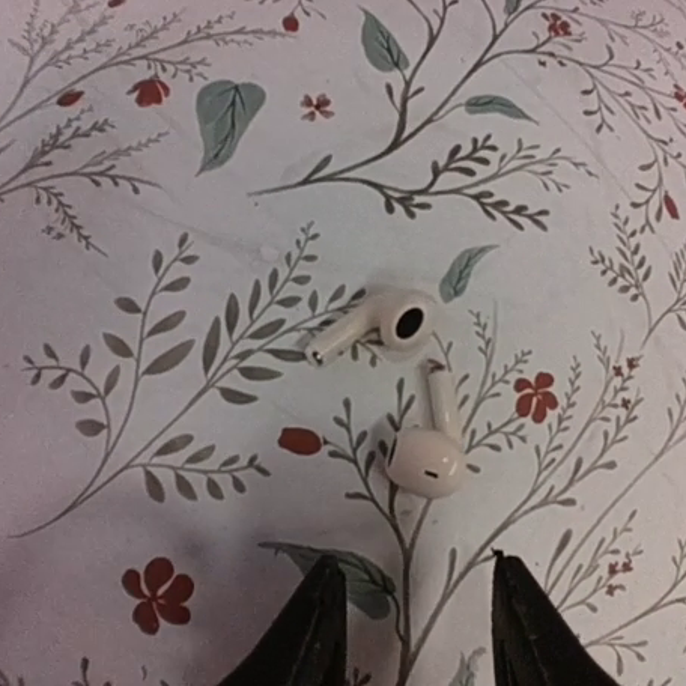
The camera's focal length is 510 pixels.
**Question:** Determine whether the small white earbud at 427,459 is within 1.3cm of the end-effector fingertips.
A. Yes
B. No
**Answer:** B.

